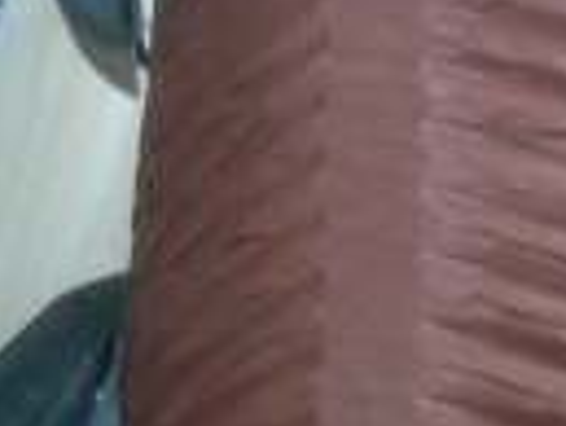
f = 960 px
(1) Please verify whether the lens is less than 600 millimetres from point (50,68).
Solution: yes
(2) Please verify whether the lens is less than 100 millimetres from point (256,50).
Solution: yes
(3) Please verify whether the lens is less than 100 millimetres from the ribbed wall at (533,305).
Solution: yes
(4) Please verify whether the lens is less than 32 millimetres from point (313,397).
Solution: no
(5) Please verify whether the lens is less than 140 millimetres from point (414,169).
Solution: yes
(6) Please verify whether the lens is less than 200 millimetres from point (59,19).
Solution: no
